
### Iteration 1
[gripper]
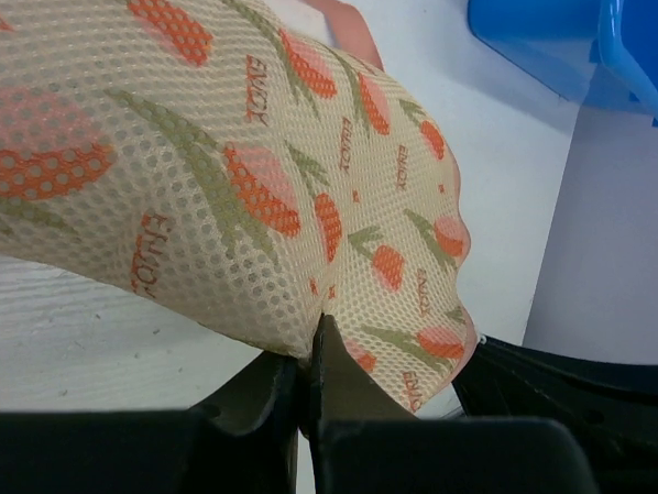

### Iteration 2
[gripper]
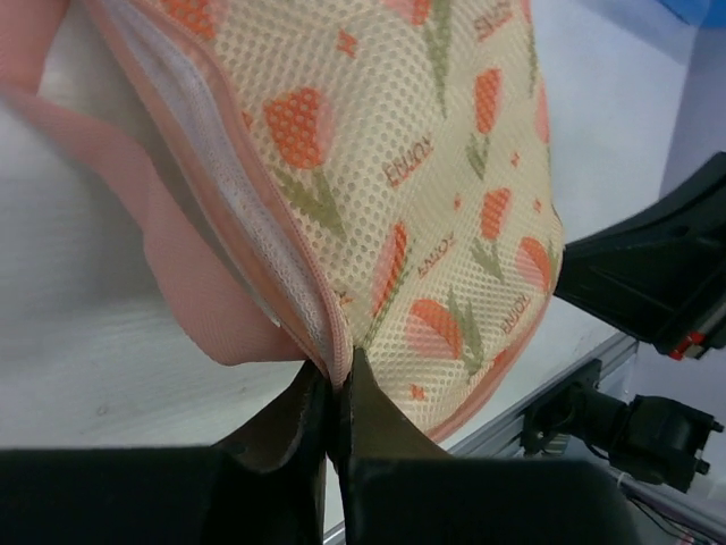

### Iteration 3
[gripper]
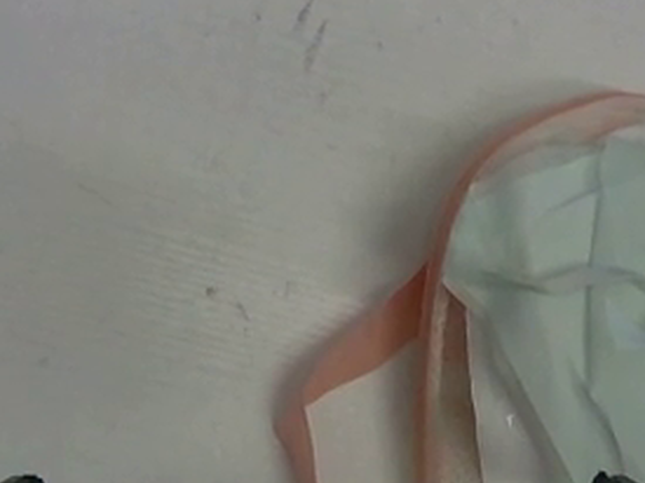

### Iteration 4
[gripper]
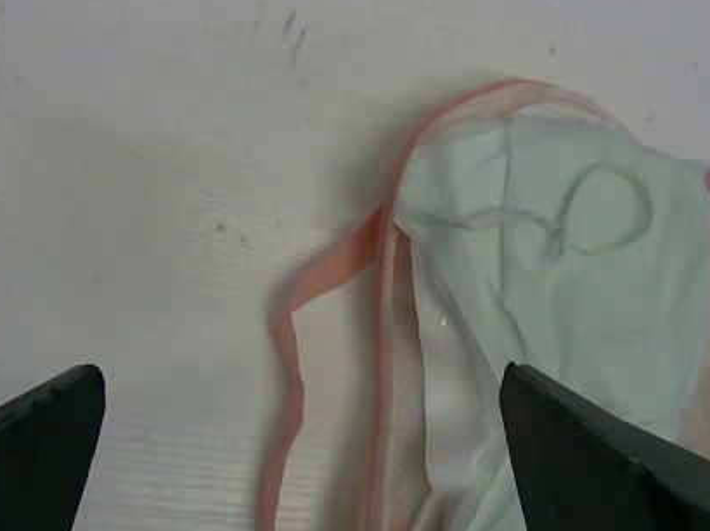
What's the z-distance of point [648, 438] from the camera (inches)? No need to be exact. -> 4 inches
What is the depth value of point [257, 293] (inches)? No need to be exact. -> 12 inches
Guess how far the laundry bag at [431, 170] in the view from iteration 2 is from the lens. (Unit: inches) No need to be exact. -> 6 inches
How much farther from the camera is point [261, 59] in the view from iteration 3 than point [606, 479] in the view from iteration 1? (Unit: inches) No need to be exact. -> 5 inches
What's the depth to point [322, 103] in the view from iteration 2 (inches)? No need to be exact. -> 5 inches
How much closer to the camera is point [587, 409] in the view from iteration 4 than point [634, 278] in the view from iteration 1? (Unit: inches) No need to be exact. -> 20 inches
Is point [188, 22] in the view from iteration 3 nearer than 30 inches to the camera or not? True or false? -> true
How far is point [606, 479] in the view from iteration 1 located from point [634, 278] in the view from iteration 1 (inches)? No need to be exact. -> 22 inches
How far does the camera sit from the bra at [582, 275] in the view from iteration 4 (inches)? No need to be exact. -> 12 inches
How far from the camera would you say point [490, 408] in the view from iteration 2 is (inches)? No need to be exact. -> 17 inches
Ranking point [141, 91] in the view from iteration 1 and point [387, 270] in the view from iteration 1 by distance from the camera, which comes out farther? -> point [387, 270] in the view from iteration 1
